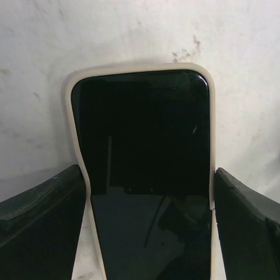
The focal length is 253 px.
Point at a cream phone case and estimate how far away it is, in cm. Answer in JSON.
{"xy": [70, 99], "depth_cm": 12.4}
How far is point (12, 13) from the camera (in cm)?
10.8
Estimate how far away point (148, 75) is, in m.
0.12
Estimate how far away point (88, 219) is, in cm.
16.6
